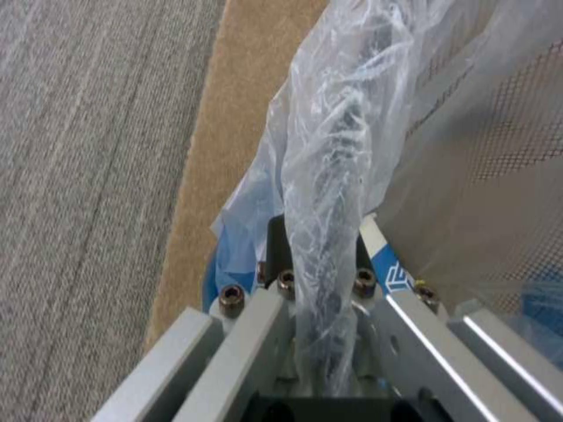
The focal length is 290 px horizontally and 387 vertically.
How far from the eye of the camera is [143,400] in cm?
6.0

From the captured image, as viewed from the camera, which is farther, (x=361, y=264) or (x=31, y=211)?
(x=31, y=211)

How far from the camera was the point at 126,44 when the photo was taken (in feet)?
1.562

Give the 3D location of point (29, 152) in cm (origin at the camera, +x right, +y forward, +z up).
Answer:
(-35.7, 39.6, 6.4)

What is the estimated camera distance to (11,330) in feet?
1.090

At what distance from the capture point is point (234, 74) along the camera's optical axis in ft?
1.611

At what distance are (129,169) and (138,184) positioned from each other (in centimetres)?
2.3

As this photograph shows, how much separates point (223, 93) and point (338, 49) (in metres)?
0.394

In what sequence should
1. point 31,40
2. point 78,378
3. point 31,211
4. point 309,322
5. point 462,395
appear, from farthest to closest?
point 31,40
point 31,211
point 78,378
point 309,322
point 462,395

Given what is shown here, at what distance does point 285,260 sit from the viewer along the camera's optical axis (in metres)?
0.116

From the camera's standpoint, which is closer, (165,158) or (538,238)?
(538,238)

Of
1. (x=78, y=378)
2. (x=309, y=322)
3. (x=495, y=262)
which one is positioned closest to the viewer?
(x=309, y=322)

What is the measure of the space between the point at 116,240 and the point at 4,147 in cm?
19.0

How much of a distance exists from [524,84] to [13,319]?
0.513 m

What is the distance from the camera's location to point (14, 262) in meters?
0.353

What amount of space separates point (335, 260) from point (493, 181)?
0.162 meters

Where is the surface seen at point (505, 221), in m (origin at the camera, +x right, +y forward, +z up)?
(0.157, 0.201, -0.005)

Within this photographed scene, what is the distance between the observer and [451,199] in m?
0.218

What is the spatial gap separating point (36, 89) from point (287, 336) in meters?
0.528

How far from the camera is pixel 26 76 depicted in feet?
1.412

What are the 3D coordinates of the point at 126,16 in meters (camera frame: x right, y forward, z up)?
(-0.274, 0.494, 0.258)

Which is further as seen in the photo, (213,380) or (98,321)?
(98,321)

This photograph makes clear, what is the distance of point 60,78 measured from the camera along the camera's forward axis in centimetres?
43.8
